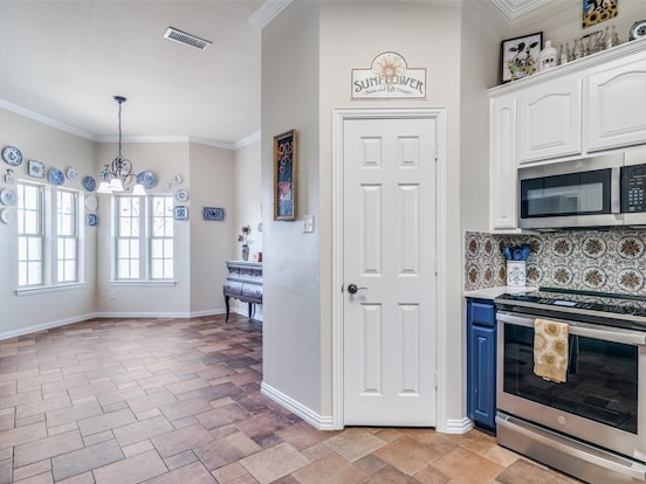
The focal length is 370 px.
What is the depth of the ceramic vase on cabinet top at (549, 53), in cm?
253.3
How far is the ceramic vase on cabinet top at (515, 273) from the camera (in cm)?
284.5
